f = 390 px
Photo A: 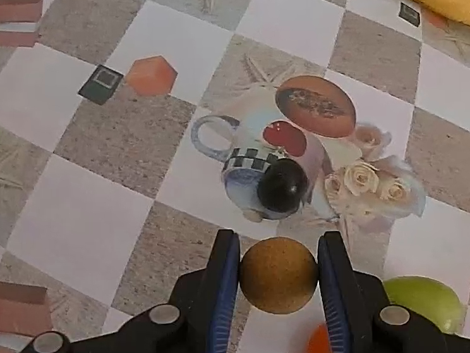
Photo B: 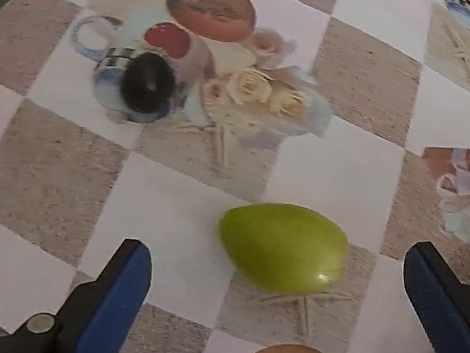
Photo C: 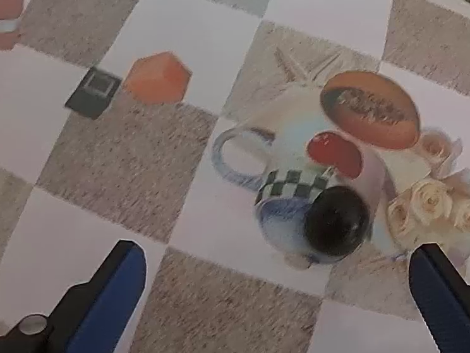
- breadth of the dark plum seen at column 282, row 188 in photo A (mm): 26
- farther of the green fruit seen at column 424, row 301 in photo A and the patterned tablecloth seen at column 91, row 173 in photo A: patterned tablecloth
